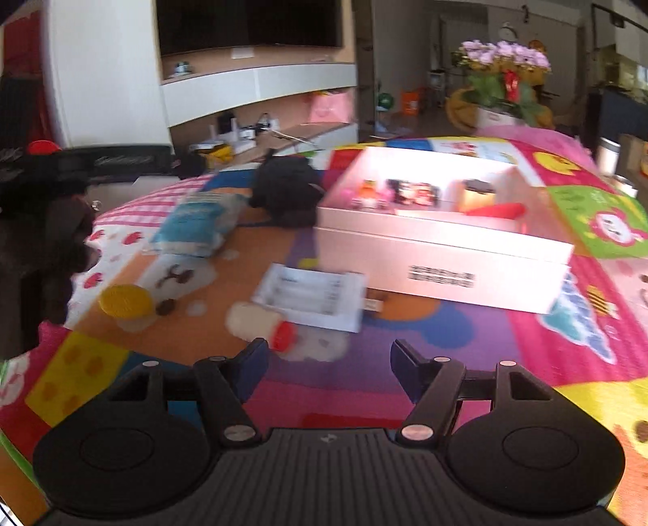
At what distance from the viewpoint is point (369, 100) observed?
238.3cm

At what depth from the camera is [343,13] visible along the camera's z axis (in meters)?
1.740

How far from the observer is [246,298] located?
248 millimetres

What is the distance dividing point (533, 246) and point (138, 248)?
416mm

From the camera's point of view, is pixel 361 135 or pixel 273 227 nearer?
pixel 273 227

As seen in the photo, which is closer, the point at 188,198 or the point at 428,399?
the point at 428,399

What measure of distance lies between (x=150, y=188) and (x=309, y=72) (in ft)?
4.142

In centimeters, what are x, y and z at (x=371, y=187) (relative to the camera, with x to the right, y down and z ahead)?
(3.9, -7.7, 26.4)

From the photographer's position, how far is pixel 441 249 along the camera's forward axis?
0.204 metres

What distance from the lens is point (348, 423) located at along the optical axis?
15.8 centimetres

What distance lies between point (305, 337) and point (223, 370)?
123 mm

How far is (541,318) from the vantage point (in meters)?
0.203

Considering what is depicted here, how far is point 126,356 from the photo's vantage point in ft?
0.651

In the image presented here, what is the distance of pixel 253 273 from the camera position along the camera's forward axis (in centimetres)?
27.5

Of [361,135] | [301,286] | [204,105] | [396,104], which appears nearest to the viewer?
[301,286]

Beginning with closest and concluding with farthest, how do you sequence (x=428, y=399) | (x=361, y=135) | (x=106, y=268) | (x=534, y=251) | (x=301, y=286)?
(x=428, y=399) < (x=534, y=251) < (x=301, y=286) < (x=106, y=268) < (x=361, y=135)

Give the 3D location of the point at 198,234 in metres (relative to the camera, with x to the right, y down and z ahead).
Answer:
(-0.129, -0.039, 0.280)

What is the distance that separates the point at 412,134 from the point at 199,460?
10.260 ft

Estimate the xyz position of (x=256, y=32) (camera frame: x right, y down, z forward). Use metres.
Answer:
(-0.411, -1.372, 1.287)

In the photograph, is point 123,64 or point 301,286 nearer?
point 301,286

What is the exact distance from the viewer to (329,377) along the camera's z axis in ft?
0.604

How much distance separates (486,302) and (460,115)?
1.876 m
